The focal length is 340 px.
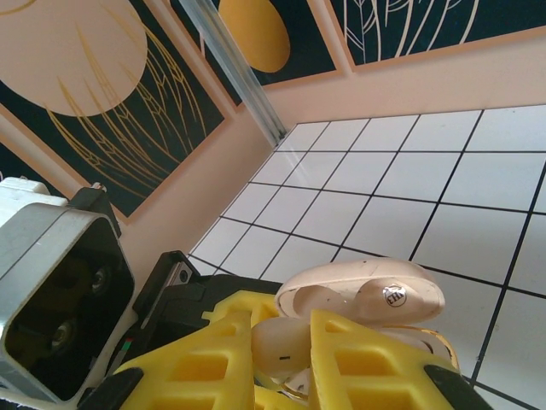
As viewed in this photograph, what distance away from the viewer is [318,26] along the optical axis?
0.583 metres

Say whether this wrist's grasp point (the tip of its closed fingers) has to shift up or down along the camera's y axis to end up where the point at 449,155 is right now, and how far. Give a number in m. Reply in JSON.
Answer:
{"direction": "up", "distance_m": 0.113}

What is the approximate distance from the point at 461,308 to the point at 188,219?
0.550 metres

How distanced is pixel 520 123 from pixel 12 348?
581mm

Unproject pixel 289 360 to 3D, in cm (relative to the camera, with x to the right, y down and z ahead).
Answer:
(0.4, 3.8, 8.4)

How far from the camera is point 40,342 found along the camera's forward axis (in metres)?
0.080

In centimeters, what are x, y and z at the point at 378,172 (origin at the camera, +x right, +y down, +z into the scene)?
(17.1, -5.9, 54.6)

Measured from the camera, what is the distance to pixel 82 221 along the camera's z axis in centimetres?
9.0

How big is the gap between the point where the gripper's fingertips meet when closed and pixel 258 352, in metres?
0.011

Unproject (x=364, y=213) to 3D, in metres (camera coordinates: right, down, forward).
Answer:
(0.136, 0.007, 0.499)

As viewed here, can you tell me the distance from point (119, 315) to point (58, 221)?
4.1 centimetres

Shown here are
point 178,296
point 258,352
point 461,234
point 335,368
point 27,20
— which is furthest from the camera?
point 27,20

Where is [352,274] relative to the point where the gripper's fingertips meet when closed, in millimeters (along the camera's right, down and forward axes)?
(23, -14, 11)

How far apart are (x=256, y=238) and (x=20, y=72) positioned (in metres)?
0.454

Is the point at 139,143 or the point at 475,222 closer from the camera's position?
the point at 475,222

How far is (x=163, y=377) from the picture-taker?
0.201ft

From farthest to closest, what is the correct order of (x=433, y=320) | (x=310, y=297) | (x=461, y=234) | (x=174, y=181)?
1. (x=174, y=181)
2. (x=461, y=234)
3. (x=433, y=320)
4. (x=310, y=297)

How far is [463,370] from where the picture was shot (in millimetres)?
302

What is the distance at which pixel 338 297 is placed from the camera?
0.112 m

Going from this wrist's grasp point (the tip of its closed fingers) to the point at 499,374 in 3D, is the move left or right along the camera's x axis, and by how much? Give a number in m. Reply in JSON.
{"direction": "right", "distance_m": 0.192}

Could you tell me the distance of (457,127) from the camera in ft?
1.713

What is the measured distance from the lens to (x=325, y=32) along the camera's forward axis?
584mm

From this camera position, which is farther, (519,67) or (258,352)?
(519,67)

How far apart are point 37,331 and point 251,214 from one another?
567mm

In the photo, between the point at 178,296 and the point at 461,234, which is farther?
the point at 461,234

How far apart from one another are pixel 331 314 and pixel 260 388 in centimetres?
4.5

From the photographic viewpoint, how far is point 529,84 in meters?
0.459
